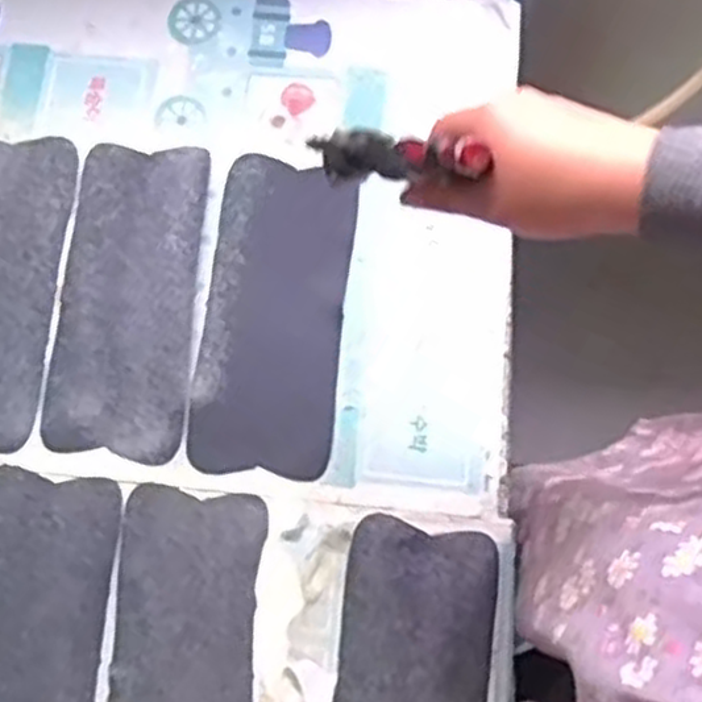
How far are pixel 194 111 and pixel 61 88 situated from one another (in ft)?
0.332

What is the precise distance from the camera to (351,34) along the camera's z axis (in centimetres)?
69.4

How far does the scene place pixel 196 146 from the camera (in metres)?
0.671

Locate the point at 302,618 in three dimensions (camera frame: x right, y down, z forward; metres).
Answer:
(-0.032, 0.173, 0.611)

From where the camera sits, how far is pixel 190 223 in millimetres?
644

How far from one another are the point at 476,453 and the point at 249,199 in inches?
9.44

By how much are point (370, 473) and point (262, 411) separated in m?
0.084

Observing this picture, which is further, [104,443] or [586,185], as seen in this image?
[104,443]

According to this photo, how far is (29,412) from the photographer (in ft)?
2.029

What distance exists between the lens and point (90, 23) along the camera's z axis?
697mm

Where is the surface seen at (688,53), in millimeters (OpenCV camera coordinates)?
(334, -297, 948)

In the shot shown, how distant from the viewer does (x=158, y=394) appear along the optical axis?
626mm

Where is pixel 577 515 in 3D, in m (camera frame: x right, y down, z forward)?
(0.127, 0.092, 0.541)

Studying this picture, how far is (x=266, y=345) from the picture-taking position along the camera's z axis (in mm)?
642

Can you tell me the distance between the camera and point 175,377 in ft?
2.065

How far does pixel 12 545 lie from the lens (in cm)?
60.1

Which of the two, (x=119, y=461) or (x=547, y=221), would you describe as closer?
(x=547, y=221)

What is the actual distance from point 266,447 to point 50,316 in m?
0.176

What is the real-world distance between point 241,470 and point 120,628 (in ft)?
0.417

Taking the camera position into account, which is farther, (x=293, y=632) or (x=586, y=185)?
(x=293, y=632)

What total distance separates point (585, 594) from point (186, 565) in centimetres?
25.8
